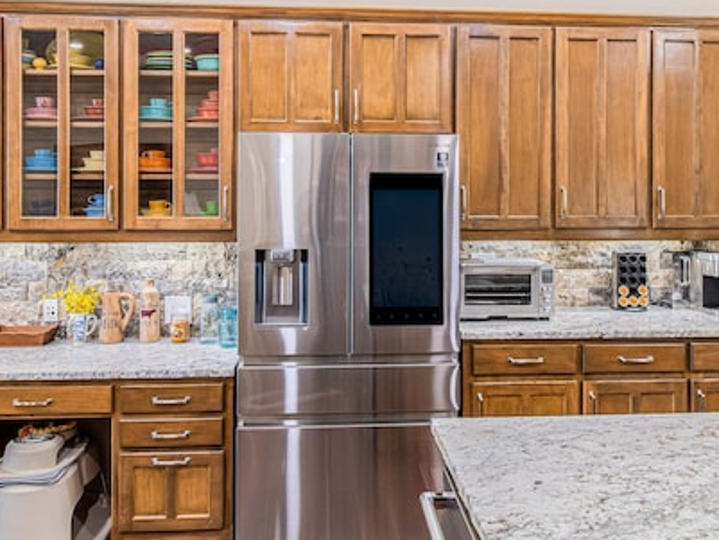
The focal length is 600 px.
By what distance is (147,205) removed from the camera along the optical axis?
2.96m

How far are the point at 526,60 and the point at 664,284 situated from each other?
1.60 metres

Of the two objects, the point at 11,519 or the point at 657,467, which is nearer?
the point at 657,467

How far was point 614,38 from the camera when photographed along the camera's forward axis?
310cm

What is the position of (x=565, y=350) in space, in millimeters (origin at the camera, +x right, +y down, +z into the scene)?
(972, 370, 2929)

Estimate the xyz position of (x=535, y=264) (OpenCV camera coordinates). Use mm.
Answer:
(872, -36, 3035)

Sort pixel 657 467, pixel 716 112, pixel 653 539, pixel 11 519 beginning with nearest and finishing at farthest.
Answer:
1. pixel 653 539
2. pixel 657 467
3. pixel 11 519
4. pixel 716 112

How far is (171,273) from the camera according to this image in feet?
10.7

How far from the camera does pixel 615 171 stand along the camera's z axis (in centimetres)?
319

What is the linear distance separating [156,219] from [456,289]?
4.87 ft

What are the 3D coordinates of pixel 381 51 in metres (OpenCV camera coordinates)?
(0.11, -1.10, 2.94)

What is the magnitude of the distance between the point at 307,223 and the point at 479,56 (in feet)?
4.20

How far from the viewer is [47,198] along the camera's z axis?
2914 millimetres

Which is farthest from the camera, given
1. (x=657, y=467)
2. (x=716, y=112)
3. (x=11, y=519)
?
(x=716, y=112)

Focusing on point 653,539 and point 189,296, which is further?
point 189,296

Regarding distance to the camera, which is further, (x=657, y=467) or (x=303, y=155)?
(x=303, y=155)

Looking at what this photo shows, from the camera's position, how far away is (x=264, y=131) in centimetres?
281

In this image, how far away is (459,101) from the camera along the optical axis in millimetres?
3014

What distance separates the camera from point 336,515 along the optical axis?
9.05ft

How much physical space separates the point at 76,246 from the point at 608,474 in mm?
2808

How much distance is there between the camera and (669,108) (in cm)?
318

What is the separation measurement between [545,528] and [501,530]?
0.08 m

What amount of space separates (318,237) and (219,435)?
963mm
